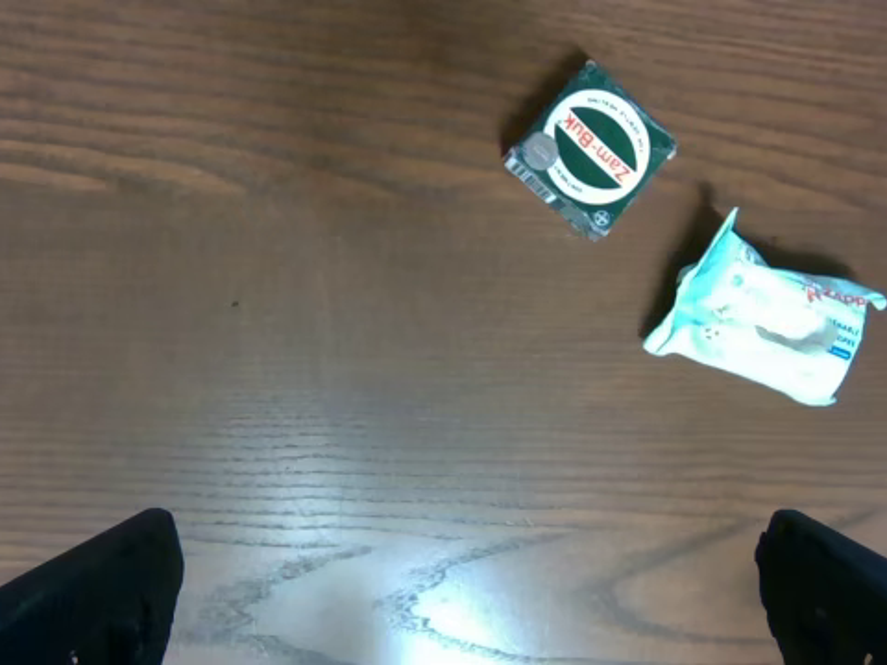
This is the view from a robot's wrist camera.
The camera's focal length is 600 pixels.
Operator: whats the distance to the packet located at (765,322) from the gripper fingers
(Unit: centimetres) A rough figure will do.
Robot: 27cm
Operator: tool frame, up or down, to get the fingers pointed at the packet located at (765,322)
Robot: down
